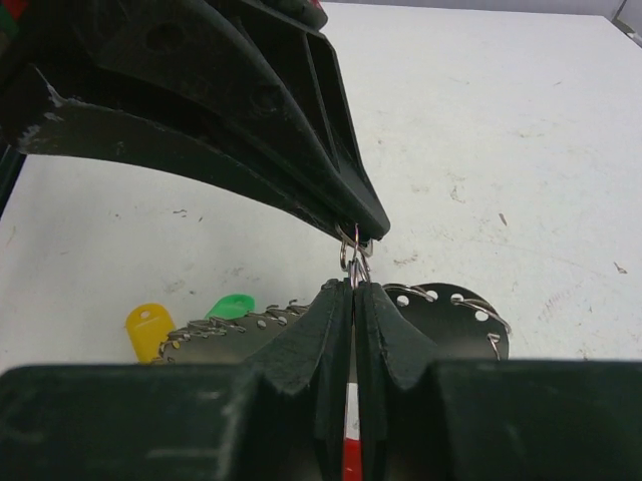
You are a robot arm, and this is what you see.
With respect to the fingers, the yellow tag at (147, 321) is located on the left.
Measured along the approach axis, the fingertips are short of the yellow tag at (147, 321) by 3.5cm.
